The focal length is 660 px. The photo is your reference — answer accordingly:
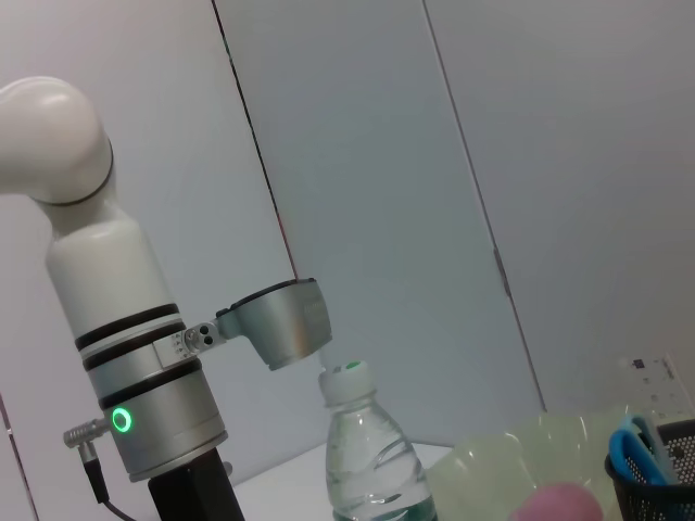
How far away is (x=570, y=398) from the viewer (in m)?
0.60

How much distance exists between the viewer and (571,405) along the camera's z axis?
23.76 inches

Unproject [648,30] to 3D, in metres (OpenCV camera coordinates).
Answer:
(0.204, -0.160, 0.460)

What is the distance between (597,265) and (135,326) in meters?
0.37

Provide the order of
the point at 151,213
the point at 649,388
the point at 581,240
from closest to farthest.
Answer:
1. the point at 649,388
2. the point at 581,240
3. the point at 151,213

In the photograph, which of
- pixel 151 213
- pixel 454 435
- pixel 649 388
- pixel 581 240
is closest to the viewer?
pixel 649 388

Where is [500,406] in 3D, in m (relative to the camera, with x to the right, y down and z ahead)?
(0.150, 0.149, 0.679)

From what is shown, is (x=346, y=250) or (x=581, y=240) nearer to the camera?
(x=581, y=240)

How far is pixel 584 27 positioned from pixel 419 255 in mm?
295

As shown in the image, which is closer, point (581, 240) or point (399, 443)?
point (399, 443)

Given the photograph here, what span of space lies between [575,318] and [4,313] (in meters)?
0.62

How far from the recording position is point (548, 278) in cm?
58.5

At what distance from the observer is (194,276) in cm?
87.6

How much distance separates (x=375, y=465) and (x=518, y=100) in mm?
338

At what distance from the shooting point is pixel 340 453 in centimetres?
38.2

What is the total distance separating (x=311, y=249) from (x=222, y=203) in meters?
0.14

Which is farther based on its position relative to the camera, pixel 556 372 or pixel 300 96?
pixel 300 96

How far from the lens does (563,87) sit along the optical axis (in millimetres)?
523

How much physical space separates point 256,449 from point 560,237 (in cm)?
52.8

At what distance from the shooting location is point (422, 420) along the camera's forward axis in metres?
0.79

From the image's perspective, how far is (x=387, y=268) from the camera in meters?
0.77

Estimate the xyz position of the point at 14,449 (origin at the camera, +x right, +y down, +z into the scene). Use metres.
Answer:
(-0.382, 0.212, 0.746)

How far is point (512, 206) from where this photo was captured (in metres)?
0.60
